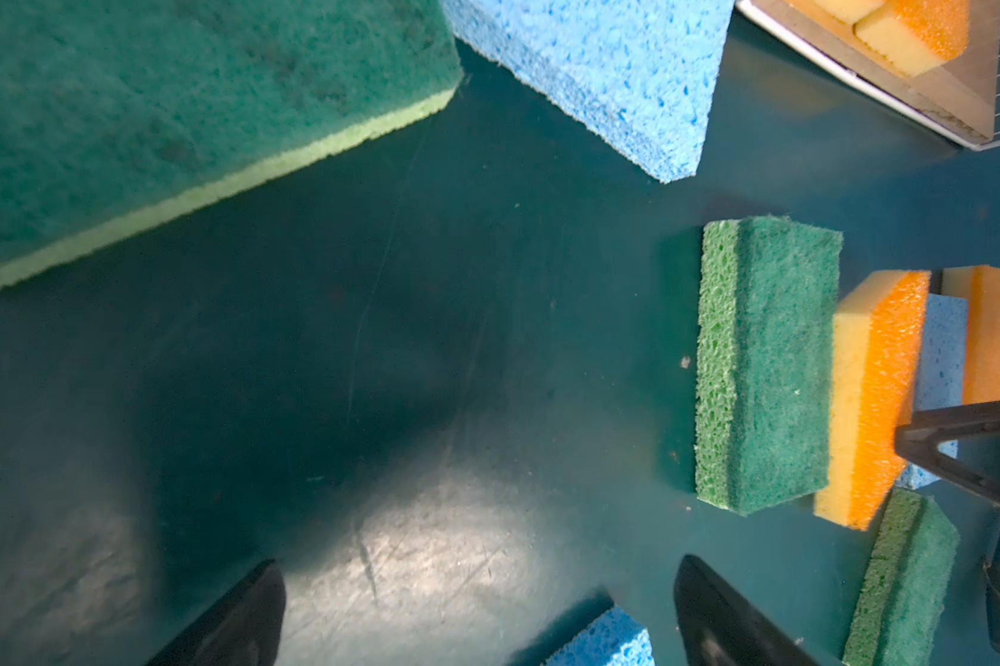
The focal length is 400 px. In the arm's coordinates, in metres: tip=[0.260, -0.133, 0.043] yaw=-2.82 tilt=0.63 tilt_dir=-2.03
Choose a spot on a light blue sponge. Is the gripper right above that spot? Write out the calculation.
Light blue sponge: at (946, 318)
Where the gripper would land: (434, 500)
Error right in the picture ≈ 0.349 m
Error up in the picture ≈ 0.049 m
Picture right, in the arm's axes = (cos(yaw), sin(yaw)) = (cos(-2.82), sin(-2.82)) = (-0.949, -0.316)
Picture up, in the arm's axes = (-sin(yaw), cos(yaw)) = (0.316, -0.949)
Move = error right · picture right + error up · picture up = 0.349 · (-0.949, -0.316) + 0.049 · (0.316, -0.949) = (-0.316, -0.157) m
Target = tip + move = (0.260, -0.133) + (-0.316, -0.157) = (-0.056, -0.290) m
Length of the move = √((-0.316)² + (-0.157)²) = 0.353 m
Lined up (within 0.02 m)? 0.353 ≥ 0.02, so no
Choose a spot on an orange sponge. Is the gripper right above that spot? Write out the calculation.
Orange sponge: at (878, 321)
Where the gripper would land: (434, 500)
Error right in the picture ≈ 0.202 m
Error up in the picture ≈ 0.050 m
Picture right, in the arm's axes = (cos(yaw), sin(yaw)) = (cos(-2.82), sin(-2.82)) = (-0.949, -0.316)
Picture up, in the arm's axes = (-sin(yaw), cos(yaw)) = (0.316, -0.949)
Move = error right · picture right + error up · picture up = 0.202 · (-0.949, -0.316) + 0.050 · (0.316, -0.949) = (-0.176, -0.111) m
Target = tip + move = (0.260, -0.133) + (-0.176, -0.111) = (0.084, -0.244) m
Length of the move = √((-0.176)² + (-0.111)²) = 0.208 m
Lined up (within 0.02 m)? 0.208 ≥ 0.02, so no
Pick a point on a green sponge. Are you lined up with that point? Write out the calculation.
Green sponge: at (767, 304)
Where the gripper would land: (434, 500)
Error right in the picture ≈ 0.131 m
Error up in the picture ≈ 0.057 m
Picture right, in the arm's axes = (cos(yaw), sin(yaw)) = (cos(-2.82), sin(-2.82)) = (-0.949, -0.316)
Picture up, in the arm's axes = (-sin(yaw), cos(yaw)) = (0.316, -0.949)
Move = error right · picture right + error up · picture up = 0.131 · (-0.949, -0.316) + 0.057 · (0.316, -0.949) = (-0.106, -0.095) m
Target = tip + move = (0.260, -0.133) + (-0.106, -0.095) = (0.154, -0.228) m
Length of the move = √((-0.106)² + (-0.095)²) = 0.142 m
Lined up (within 0.02 m)? 0.142 ≥ 0.02, so no
